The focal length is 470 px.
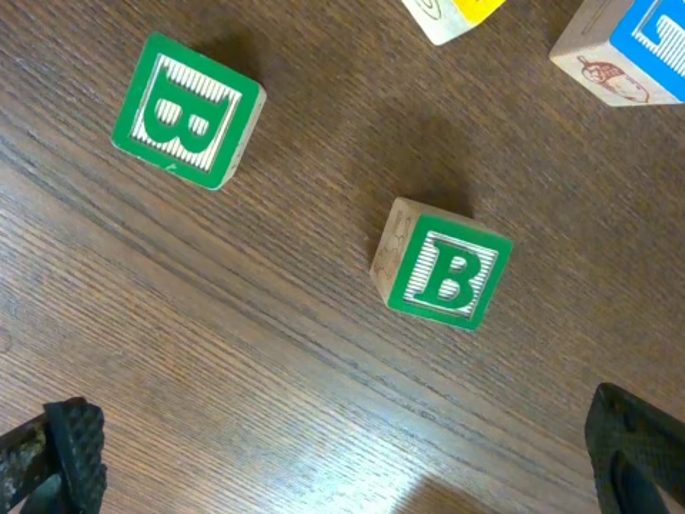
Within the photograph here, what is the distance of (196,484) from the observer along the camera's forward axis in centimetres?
18.2

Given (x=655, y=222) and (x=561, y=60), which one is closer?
(x=561, y=60)

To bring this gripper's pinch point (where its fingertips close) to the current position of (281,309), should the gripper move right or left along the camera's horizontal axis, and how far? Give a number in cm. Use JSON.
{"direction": "left", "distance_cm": 1.8}

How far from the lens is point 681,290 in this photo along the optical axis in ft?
0.590

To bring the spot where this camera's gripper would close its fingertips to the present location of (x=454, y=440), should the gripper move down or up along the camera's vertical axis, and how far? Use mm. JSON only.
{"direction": "down", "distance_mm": 40}

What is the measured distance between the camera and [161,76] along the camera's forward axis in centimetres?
11.4

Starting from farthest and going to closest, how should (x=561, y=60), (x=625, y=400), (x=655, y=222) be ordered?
(x=655, y=222), (x=561, y=60), (x=625, y=400)

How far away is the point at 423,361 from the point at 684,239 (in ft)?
0.351

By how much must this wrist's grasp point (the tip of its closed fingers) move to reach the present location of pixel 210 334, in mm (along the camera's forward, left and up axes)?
(71, 44, 6)

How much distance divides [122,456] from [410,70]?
0.575 ft

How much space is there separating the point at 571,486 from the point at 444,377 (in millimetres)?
82

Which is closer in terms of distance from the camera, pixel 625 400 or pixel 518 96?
pixel 625 400

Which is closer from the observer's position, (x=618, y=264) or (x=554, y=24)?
(x=554, y=24)

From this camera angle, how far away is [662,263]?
0.577 ft

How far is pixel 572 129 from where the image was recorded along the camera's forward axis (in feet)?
0.521

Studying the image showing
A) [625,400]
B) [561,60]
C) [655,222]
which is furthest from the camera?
[655,222]

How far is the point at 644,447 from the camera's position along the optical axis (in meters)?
0.073

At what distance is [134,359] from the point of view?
16.5 cm

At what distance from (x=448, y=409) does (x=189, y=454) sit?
0.103 m

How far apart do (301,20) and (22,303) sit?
0.435 feet

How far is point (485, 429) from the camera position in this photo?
188mm

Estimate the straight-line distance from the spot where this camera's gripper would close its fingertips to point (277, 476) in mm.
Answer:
107

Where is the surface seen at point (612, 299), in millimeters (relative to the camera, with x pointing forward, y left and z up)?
(178, -103, -16)

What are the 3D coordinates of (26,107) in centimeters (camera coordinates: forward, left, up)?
(14.0, 9.8, 4.6)

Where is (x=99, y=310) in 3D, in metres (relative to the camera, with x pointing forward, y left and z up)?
(0.159, 0.085, -0.019)

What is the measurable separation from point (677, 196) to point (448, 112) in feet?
0.299

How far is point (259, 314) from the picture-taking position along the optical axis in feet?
0.542
